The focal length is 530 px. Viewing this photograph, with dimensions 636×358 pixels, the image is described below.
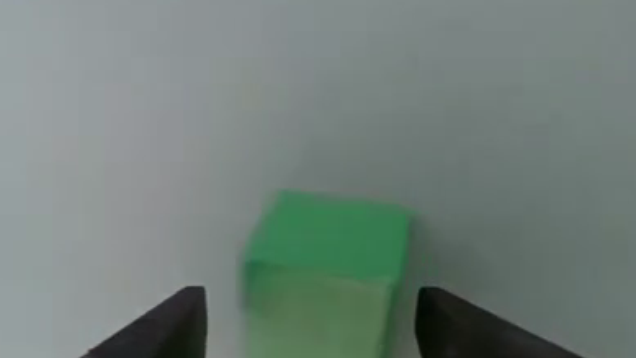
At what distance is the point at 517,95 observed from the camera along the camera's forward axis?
0.111 meters

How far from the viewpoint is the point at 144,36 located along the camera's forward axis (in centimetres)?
12.7

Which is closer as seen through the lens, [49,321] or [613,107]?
[613,107]

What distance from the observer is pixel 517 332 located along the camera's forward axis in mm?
85

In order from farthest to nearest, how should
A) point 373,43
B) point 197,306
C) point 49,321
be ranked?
point 49,321 > point 373,43 > point 197,306

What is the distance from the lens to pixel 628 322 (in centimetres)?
10.8

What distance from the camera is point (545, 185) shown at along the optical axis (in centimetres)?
11.1

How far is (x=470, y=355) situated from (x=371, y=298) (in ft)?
0.064

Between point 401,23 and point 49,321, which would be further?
point 49,321

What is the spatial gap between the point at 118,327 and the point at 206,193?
0.045 m

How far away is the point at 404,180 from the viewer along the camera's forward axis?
116 mm

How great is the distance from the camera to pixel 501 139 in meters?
0.112

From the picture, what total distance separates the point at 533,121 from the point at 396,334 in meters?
0.053

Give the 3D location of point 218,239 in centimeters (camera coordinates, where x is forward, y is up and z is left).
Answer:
(12.6, -1.5, 2.4)

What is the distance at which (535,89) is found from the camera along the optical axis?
110 millimetres

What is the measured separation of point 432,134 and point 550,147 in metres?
0.023

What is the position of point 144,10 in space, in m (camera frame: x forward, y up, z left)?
(0.127, 0.040, 0.042)
